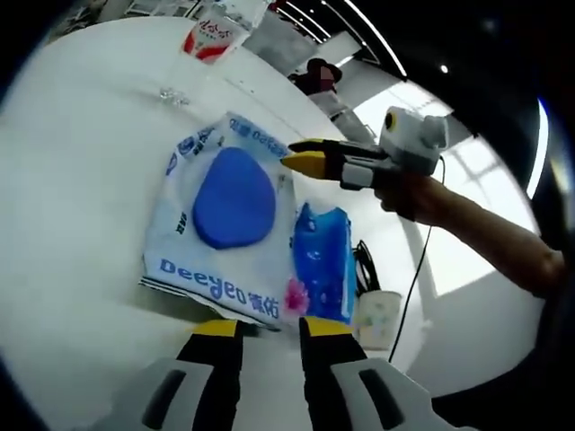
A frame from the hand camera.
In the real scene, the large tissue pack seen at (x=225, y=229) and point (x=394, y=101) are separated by 464.9 cm, point to point.
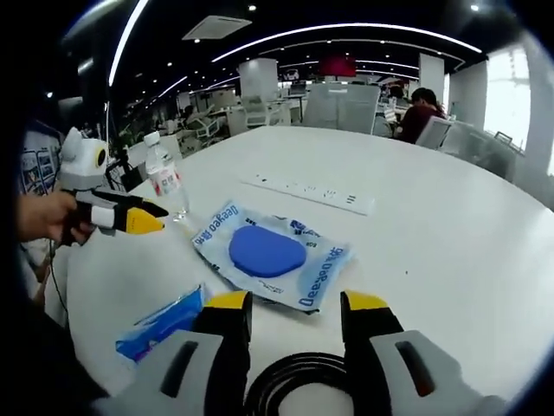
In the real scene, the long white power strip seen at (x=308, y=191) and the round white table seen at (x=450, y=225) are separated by 30.6 cm, point to point.
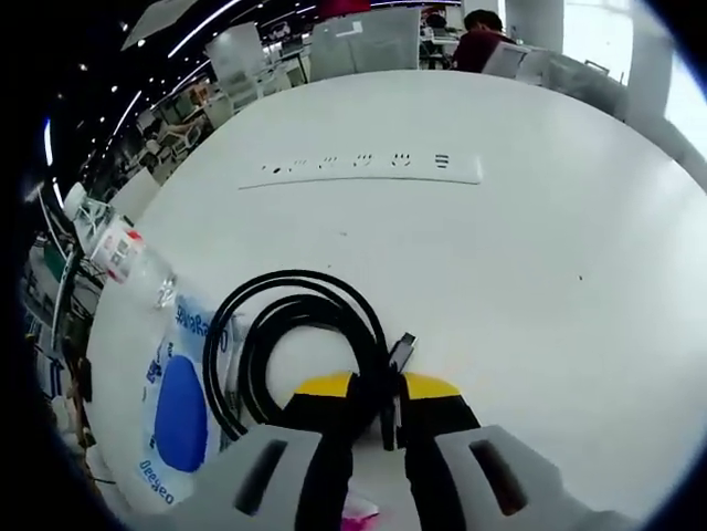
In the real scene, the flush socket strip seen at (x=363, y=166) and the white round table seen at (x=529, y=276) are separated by 19.9 cm, point to point.
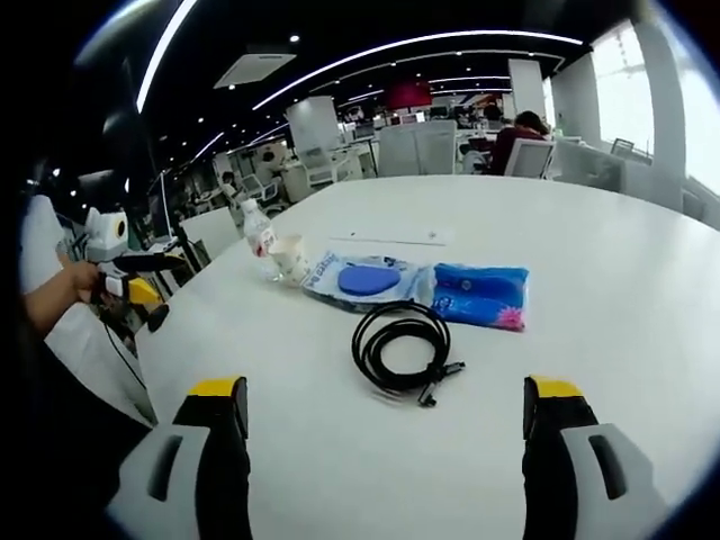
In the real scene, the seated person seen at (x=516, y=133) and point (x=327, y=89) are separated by 526.9 cm, point to point.
